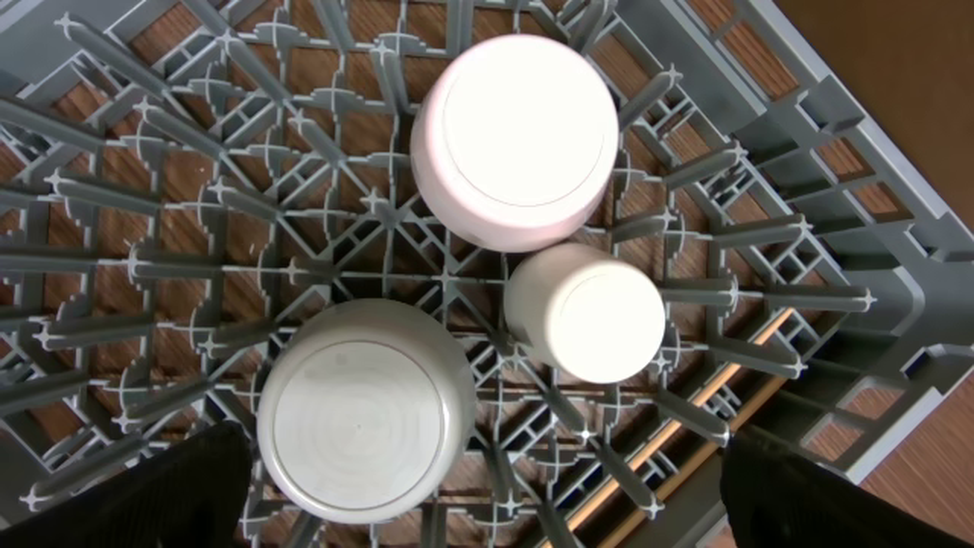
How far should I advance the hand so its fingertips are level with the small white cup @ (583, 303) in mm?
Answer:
124
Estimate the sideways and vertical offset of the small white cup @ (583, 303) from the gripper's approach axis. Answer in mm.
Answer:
right: 43, down: 37
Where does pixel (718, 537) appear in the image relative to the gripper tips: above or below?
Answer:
below
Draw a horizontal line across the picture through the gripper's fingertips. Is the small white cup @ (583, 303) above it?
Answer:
yes
